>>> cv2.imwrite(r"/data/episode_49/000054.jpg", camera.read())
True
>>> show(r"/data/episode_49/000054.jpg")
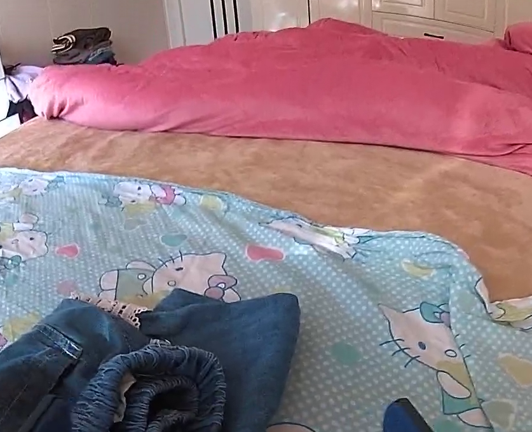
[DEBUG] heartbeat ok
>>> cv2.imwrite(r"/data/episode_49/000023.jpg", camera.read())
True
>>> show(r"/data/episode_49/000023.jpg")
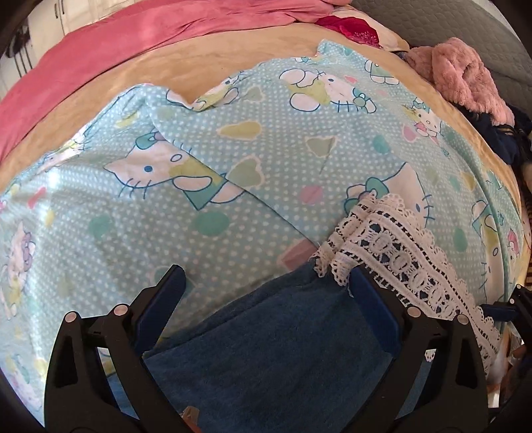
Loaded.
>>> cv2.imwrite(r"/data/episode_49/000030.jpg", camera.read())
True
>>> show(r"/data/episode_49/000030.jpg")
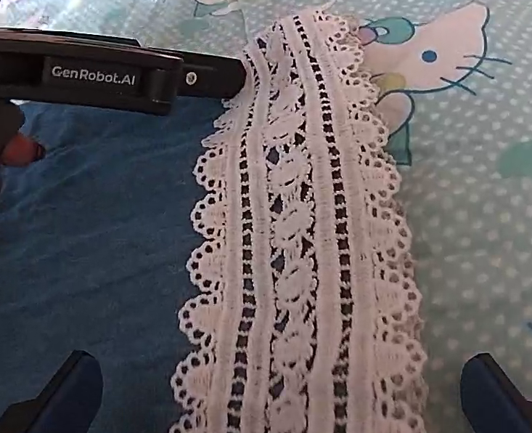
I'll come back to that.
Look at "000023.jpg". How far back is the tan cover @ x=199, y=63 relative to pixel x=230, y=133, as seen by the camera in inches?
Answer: 3.5
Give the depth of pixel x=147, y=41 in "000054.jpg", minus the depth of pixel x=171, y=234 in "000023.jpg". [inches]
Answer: 111.9
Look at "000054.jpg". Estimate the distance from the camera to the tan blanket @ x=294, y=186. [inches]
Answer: 18.7
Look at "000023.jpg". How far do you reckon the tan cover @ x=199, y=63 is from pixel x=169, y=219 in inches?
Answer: 10.9
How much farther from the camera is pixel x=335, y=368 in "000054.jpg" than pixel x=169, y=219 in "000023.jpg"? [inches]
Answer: 4.7
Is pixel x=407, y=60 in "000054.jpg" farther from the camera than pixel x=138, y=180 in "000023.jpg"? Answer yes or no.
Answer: Yes
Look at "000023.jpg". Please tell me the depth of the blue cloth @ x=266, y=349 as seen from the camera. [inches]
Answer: 3.5
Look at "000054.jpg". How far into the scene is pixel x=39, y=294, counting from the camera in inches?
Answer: 12.5
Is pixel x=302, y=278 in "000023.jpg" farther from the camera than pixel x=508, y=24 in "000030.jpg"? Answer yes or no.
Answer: No
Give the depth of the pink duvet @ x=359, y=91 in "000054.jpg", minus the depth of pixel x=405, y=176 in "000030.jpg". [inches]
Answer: 18.5
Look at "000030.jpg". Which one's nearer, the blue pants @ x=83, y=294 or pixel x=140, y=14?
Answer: blue pants @ x=83, y=294
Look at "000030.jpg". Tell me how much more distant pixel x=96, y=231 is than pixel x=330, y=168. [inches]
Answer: 1.2
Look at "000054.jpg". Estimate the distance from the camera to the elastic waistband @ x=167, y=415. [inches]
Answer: 6.5
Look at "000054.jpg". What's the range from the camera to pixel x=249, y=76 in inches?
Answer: 26.2
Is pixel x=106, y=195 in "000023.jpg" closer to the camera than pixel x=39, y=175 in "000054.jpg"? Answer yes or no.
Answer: Yes
